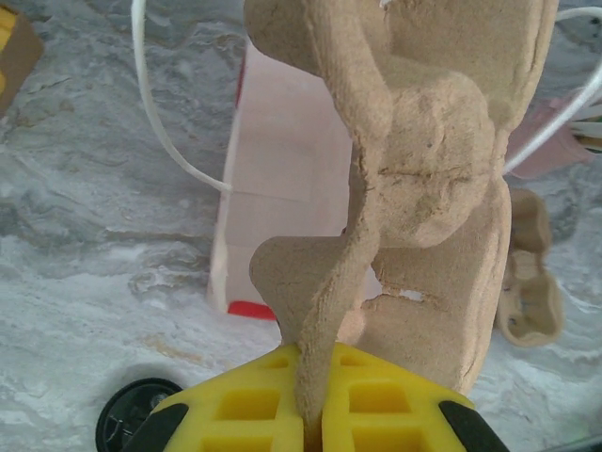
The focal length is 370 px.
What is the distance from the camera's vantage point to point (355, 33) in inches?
2.42

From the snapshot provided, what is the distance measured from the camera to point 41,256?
0.378 meters

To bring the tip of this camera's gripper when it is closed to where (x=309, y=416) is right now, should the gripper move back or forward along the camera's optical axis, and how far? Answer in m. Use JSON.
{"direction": "back", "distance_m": 0.031}

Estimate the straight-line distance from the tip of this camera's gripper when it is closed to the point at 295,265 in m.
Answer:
0.026

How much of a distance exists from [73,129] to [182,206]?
14.5cm

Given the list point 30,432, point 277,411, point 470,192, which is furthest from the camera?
point 30,432

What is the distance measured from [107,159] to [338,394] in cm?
42.8

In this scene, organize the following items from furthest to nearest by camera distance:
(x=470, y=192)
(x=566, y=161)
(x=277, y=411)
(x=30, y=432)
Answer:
(x=566, y=161)
(x=30, y=432)
(x=470, y=192)
(x=277, y=411)

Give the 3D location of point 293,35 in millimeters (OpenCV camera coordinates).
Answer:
(-2, -37, 70)

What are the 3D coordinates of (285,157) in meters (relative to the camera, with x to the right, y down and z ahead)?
(-0.026, -0.088, 0.472)

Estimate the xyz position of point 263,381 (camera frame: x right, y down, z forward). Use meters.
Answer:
(-0.008, 0.030, 0.071)

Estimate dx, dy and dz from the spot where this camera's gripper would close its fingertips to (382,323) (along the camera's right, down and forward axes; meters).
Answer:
(0.024, -0.003, 0.029)

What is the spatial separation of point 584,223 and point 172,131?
0.647m

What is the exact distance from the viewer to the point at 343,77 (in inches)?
2.43

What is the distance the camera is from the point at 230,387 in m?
0.069

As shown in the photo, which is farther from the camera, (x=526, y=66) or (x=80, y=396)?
(x=80, y=396)

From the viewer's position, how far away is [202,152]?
44.4cm

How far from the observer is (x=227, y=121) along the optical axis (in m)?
0.459

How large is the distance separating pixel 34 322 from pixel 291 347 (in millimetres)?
395

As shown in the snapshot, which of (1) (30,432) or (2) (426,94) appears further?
(1) (30,432)

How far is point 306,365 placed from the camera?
6.5 centimetres

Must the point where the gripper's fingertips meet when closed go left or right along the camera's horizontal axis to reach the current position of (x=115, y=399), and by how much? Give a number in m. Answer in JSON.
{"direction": "left", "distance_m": 0.187}

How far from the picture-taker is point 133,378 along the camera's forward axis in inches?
15.08

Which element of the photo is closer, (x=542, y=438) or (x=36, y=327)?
(x=36, y=327)

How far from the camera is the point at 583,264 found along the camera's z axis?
0.585m

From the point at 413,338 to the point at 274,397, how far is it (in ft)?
0.206
